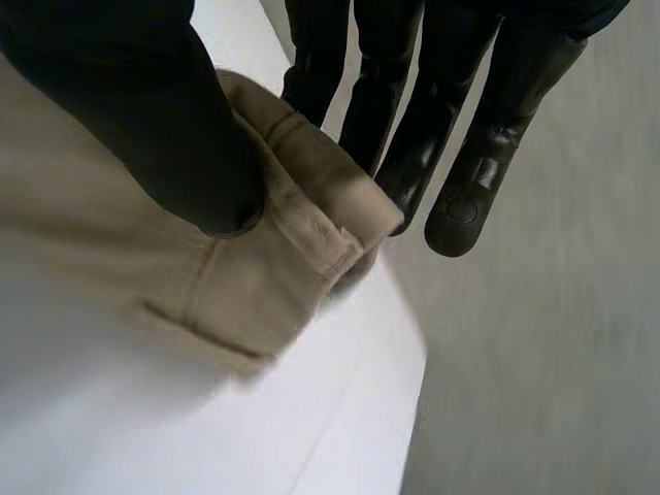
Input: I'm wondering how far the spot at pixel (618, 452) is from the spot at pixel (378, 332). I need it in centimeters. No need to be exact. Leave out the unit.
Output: 42
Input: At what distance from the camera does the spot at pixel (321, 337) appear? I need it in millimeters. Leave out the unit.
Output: 414
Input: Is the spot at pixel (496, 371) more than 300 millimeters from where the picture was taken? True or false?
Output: true
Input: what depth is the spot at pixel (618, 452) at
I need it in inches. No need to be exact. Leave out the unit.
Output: 24
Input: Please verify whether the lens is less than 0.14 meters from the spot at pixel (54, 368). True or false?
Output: false
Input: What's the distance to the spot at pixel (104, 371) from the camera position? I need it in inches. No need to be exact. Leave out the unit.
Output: 8
